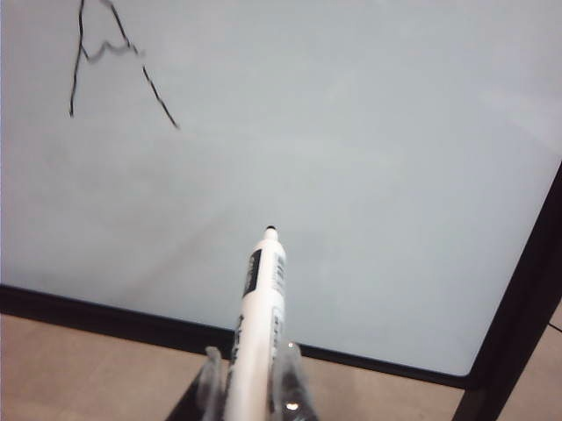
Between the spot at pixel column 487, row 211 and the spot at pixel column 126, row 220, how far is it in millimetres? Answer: I'd say 313mm.
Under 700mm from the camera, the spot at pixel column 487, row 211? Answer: Yes.
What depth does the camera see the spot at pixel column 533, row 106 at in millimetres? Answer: Roughly 274mm from the viewpoint.
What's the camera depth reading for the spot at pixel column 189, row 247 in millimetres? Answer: The camera is 375mm from the spot at pixel column 189, row 247.
